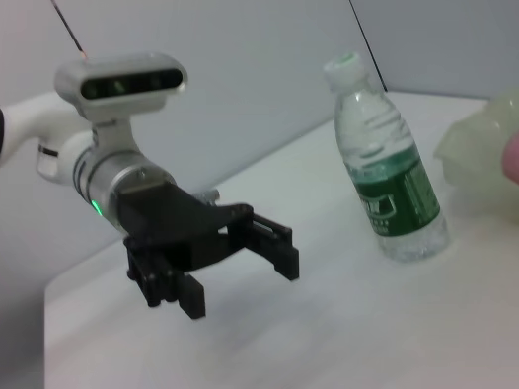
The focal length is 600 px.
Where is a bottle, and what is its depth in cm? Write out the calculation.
Position in the image: (375, 141)
Endpoints: (339, 58), (424, 257)
Apparent span = sqrt((424 - 339)^2 + (257 - 58)^2) = 216 px
Physical span: about 18.0 cm
Distance = focal length * physical span / apparent span = 600 * 18.0 / 216 = 50.0 cm
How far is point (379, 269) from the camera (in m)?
0.521
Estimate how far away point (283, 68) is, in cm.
93.6
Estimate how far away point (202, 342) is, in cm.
53.7
